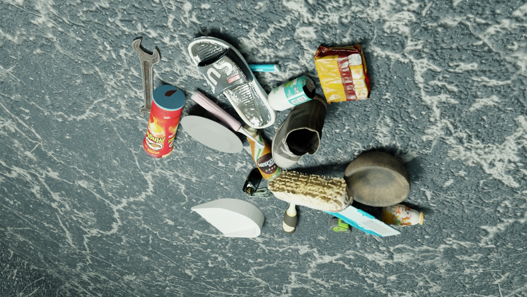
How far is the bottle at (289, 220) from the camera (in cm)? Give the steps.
Opposite edges: (293, 203), (288, 233)
Real size across the view ~ 9.7 cm
Size in pixels = sqrt((293 - 288)**2 + (233 - 203)**2) = 30 px
Focal length ~ 380 px
Distance from the camera = focal length * real size / size in pixels = 380 * 9.7 / 30 = 122.9 cm
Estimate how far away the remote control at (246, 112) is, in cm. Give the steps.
Opposite edges: (229, 89), (257, 128)
Real size across the view ~ 11.6 cm
Size in pixels = sqrt((257 - 229)**2 + (128 - 89)**2) = 48 px
Distance from the camera = focal length * real size / size in pixels = 380 * 11.6 / 48 = 91.8 cm
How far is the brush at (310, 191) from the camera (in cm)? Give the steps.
Opposite edges: (267, 185), (353, 197)
Real size across the view ~ 22.9 cm
Size in pixels = sqrt((353 - 267)**2 + (197 - 185)**2) = 87 px
Distance from the camera = focal length * real size / size in pixels = 380 * 22.9 / 87 = 100.0 cm
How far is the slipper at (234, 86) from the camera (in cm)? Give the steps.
Opposite edges: (202, 36), (263, 128)
Real size across the view ~ 24.8 cm
Size in pixels = sqrt((263 - 202)**2 + (128 - 36)**2) = 110 px
Distance from the camera = focal length * real size / size in pixels = 380 * 24.8 / 110 = 85.7 cm
